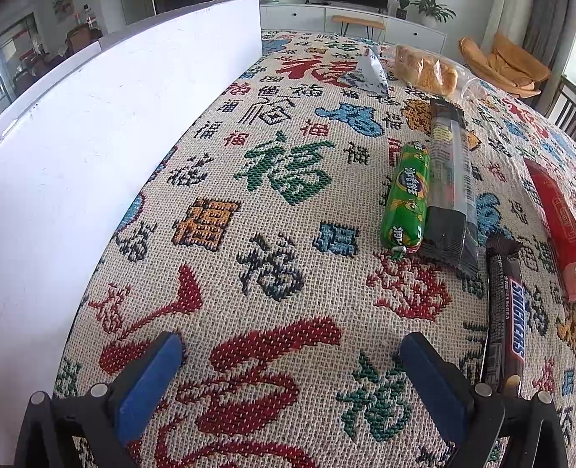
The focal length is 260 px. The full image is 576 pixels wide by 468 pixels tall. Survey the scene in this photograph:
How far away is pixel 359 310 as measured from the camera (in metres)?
0.115

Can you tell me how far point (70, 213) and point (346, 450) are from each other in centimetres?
17.6

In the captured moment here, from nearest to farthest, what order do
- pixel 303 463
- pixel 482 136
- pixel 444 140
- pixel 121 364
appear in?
pixel 303 463 → pixel 121 364 → pixel 444 140 → pixel 482 136

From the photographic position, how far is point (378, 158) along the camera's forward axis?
0.176 m

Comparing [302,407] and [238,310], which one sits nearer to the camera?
[302,407]

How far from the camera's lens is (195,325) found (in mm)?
111

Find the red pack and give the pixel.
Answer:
(559, 219)

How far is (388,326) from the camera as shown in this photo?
110 mm

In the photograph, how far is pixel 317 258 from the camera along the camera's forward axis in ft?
0.426

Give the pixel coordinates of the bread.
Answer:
(425, 72)

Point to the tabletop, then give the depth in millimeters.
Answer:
(286, 265), 128 millimeters

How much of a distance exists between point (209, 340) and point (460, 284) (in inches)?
5.35

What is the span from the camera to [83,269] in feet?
0.383

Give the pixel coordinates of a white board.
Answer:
(76, 160)

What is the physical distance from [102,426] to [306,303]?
98mm

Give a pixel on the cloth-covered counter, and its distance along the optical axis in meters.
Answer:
(286, 231), 0.139 meters

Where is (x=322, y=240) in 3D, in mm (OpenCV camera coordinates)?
(18, 4, 136)

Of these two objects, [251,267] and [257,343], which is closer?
[257,343]

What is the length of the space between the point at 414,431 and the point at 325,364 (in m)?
0.055

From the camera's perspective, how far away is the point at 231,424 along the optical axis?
0.086m

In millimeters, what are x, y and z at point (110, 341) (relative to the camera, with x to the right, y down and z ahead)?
(-93, 53, 103)

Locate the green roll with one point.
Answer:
(408, 198)

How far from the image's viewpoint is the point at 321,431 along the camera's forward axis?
8.4 cm
